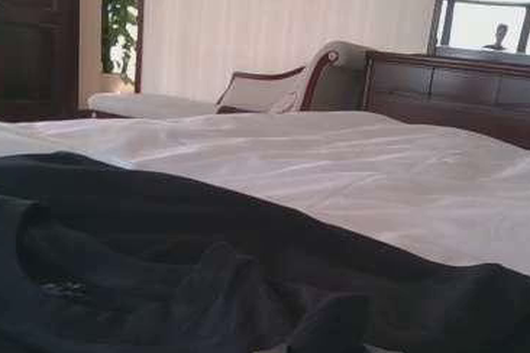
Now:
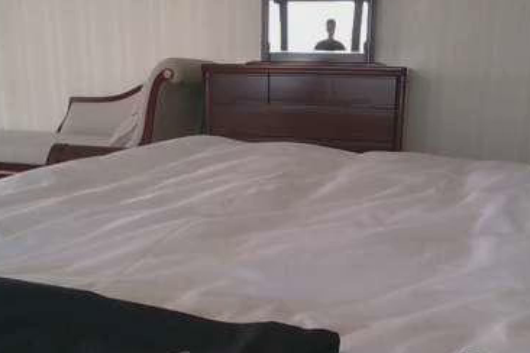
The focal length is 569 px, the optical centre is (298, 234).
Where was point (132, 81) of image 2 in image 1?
[294, 63]
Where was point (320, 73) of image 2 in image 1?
[489, 71]
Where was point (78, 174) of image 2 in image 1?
[256, 125]
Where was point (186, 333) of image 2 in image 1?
[394, 265]
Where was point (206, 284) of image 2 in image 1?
[402, 230]
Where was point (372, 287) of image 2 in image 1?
out of view
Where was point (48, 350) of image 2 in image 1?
[253, 256]
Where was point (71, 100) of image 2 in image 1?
[234, 75]
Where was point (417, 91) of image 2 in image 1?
out of view
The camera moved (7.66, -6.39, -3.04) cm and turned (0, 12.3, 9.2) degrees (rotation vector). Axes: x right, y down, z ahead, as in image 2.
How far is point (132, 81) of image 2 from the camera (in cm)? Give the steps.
In image 1: (294, 63)
Lens distortion: small
With the camera's turn undone = (294, 63) rotated by (0, -12.3, -9.2) degrees = (142, 71)
Parallax in x = 142 - 132 = 10 px
Pixels from centre = 142 - 298 = -156 px
Depth = (focal length * move right - pixels from centre * move ahead) / parallax = (569 * 7.66 - (-156) * (-3.04)) / 10 = (4358.54 - 474.24) / 10 = 3884.3 / 10 = 388.4 cm
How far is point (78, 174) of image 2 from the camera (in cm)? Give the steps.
In image 1: (256, 125)
Lens distortion: small
With the camera's turn undone = (256, 125) rotated by (0, -12.3, -9.2) degrees = (112, 139)
Parallax in y = 139 - 174 = -35 px
Pixels from centre = 139 - 234 = -95 px
Depth = (focal length * move down - pixels from centre * move ahead) / parallax = (569 * (-6.39) - (-95) * (-3.04)) / (-35) = (-3635.91 - 288.8) / (-35) = -3924.71 / (-35) = 112.1 cm
